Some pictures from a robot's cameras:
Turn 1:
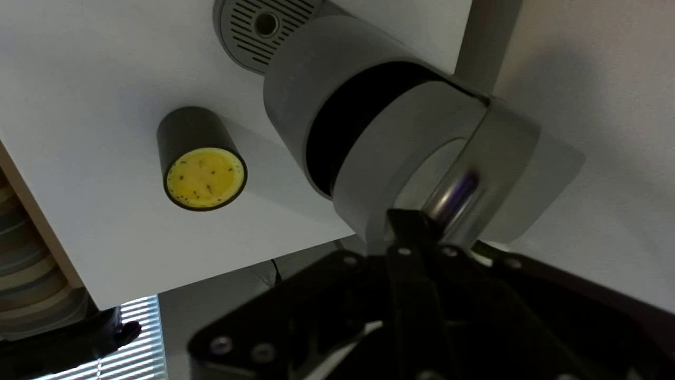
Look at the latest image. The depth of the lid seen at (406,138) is 21 cm.
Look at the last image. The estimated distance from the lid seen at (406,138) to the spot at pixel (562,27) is 64 cm.
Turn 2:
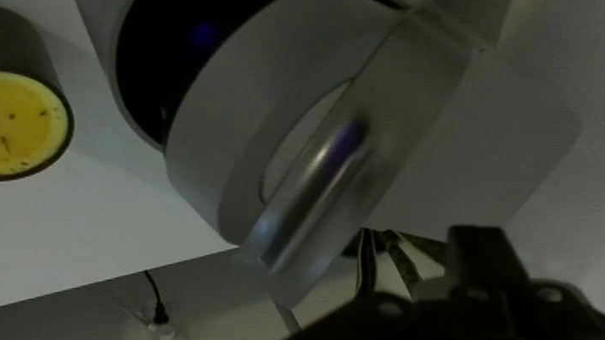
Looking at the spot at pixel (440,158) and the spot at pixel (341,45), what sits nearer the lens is the spot at pixel (341,45).
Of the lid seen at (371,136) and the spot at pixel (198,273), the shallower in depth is the lid seen at (371,136).
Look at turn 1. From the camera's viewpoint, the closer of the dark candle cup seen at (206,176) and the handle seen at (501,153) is the handle.
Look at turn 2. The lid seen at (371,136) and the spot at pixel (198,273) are 113 cm apart.
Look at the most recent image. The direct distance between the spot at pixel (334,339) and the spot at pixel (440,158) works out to 24 cm.
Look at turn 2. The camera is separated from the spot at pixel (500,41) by 88 cm.
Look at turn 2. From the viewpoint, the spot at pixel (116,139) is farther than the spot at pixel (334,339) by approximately 51 cm.
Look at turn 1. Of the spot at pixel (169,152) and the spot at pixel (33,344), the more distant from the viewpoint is the spot at pixel (33,344).
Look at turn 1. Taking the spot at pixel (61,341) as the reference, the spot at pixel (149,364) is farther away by 13 cm.
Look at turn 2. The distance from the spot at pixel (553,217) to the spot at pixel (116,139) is 56 cm.
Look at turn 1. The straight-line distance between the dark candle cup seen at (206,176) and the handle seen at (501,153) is 34 cm.
